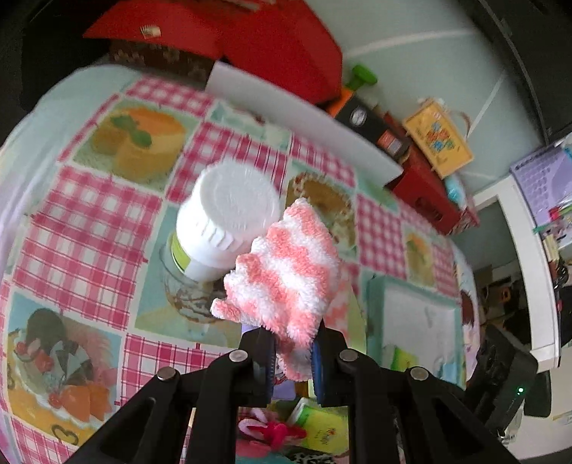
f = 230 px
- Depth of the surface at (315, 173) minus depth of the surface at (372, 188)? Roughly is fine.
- About -7 cm.
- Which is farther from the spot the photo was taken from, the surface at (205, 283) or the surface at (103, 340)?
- The surface at (205, 283), by depth.
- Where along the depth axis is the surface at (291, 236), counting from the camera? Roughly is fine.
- About 11 cm from the camera.
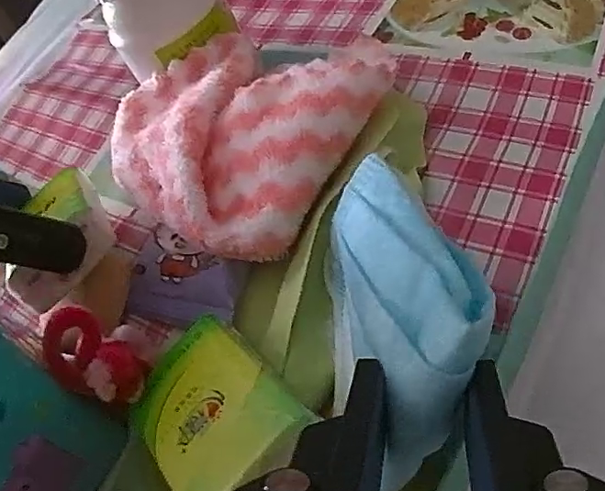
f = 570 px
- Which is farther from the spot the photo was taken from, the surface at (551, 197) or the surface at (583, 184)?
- The surface at (551, 197), by depth.
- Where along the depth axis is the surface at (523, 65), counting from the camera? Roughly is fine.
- About 23 cm from the camera.
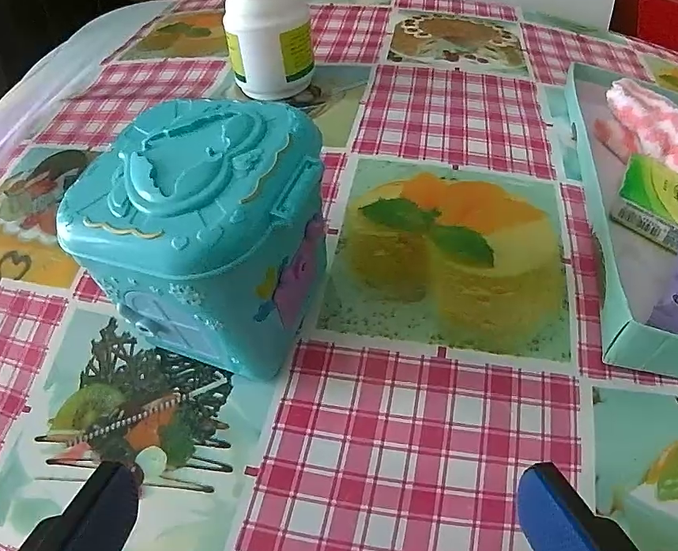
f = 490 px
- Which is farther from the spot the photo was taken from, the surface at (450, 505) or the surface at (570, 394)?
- The surface at (570, 394), by depth.
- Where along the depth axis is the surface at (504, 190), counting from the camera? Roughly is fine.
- About 25 cm from the camera.
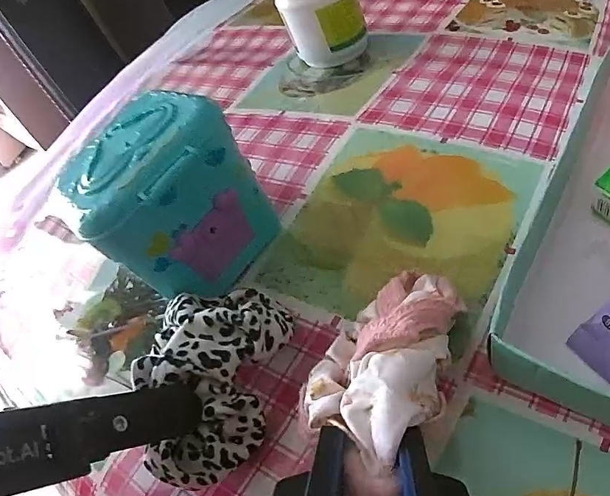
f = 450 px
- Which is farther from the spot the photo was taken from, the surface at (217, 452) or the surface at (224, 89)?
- The surface at (224, 89), by depth.
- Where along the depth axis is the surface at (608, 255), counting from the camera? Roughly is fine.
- About 16 cm from the camera.
